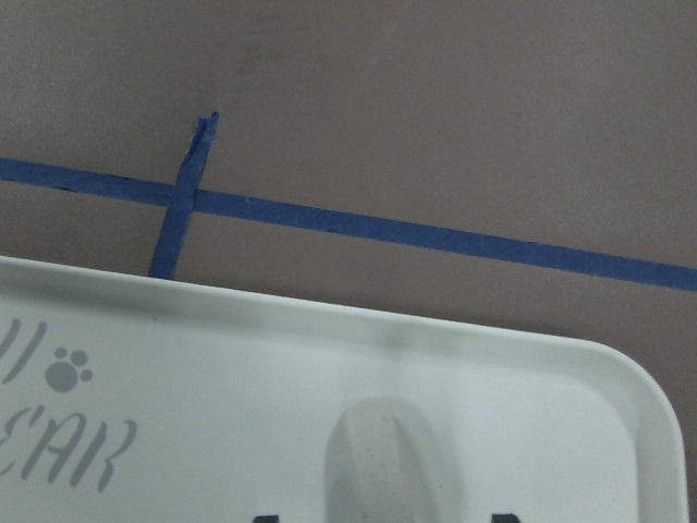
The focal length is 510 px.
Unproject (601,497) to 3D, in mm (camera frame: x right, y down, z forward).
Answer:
(86, 79, 171)

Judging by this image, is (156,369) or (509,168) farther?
(509,168)

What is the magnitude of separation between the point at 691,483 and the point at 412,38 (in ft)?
0.695

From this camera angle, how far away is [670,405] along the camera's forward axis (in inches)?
6.73

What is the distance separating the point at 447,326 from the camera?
17.9cm

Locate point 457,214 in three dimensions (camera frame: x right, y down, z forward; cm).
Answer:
(4.5, -2.1, 20.8)

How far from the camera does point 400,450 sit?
0.175 m

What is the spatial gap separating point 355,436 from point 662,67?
0.219m

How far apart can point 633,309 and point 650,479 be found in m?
0.062

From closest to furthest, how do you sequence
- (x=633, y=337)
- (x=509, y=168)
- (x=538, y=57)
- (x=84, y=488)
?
(x=84, y=488) < (x=633, y=337) < (x=509, y=168) < (x=538, y=57)

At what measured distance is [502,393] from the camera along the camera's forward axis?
7.17 inches

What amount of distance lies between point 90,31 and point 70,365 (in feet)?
0.504

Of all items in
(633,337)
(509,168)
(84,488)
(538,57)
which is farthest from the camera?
(538,57)

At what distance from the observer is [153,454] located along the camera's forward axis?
0.566 feet

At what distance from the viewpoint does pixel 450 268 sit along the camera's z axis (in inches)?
7.87

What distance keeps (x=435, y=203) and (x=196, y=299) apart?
101mm

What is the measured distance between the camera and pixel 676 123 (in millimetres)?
227

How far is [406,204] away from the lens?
0.684 feet

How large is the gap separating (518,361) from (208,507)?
0.119 m

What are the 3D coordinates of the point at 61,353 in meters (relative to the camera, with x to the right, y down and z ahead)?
(-0.103, 0.032, 0.181)

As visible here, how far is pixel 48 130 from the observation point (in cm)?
21.4

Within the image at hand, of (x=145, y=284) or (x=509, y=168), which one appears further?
(x=509, y=168)

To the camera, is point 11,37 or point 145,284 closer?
point 145,284
